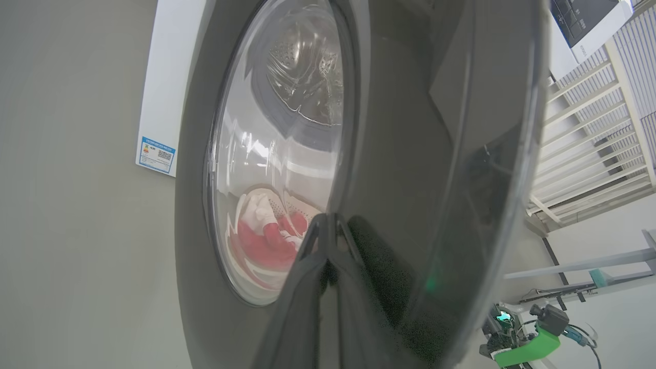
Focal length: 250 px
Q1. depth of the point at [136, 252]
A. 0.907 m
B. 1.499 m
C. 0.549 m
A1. C

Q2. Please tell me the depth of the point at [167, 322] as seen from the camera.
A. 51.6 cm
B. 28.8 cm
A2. A

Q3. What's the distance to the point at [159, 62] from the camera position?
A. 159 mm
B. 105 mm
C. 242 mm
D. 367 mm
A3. D

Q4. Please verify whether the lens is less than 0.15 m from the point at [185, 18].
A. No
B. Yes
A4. A

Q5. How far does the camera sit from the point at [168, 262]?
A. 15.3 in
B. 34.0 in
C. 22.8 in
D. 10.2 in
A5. C

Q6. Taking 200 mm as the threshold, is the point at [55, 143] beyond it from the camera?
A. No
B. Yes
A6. B

